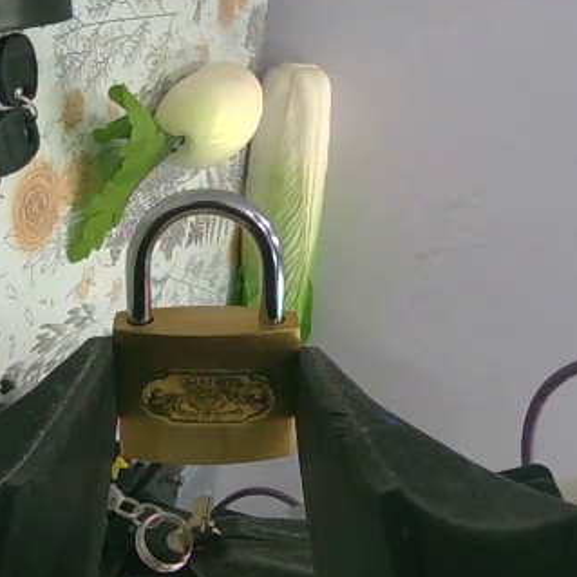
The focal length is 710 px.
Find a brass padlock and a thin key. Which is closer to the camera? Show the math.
Brass padlock: at (203, 373), depth ~ 13.9 cm
Thin key: at (15, 56), depth ~ 28.0 cm
Comparison: 13.9 < 28.0
Closer: brass padlock
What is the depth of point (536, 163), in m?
0.645
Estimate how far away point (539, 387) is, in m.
0.703
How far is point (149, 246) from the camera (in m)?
0.134
